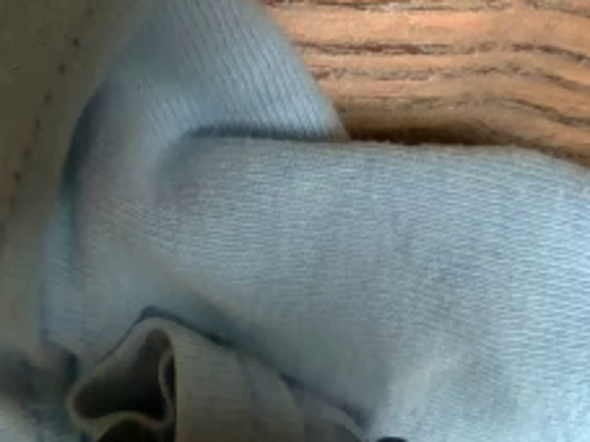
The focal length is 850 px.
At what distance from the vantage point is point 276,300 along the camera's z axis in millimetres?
102

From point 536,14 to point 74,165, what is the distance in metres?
0.058

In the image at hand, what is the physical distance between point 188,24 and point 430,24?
29 mm

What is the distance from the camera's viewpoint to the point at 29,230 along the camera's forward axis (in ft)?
0.309

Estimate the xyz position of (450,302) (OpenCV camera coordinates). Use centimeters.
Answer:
(1.9, 1.0, 10.5)

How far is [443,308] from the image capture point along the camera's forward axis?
0.346 feet

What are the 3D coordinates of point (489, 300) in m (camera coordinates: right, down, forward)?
(0.024, 0.010, 0.106)

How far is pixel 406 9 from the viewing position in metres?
0.099

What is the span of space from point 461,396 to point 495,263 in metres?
0.018

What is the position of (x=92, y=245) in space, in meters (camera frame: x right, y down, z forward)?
(-0.023, 0.003, 0.096)

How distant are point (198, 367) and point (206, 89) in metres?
0.032

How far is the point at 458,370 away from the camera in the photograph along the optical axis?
0.109 m

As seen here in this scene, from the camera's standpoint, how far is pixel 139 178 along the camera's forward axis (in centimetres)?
9.5

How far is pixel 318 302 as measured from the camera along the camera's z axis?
103 mm

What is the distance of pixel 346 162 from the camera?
0.326ft

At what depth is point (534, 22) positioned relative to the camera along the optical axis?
10.2 cm
